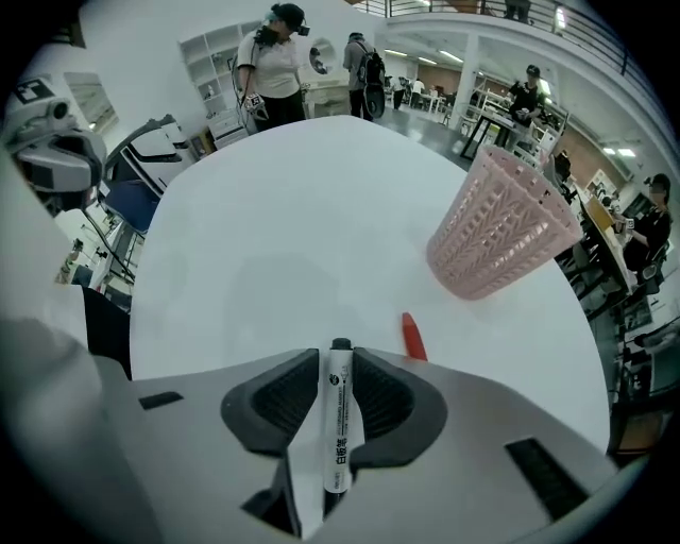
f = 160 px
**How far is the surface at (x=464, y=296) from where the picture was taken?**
About 0.133 metres.

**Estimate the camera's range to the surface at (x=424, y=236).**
Roughly 0.177 metres.

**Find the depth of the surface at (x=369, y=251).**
0.171 metres.

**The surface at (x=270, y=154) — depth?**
The camera is 0.311 metres from the surface at (x=270, y=154).

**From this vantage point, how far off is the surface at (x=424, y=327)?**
The surface at (x=424, y=327) sits about 0.130 metres away.

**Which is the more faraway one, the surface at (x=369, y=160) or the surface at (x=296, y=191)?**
Farther: the surface at (x=369, y=160)

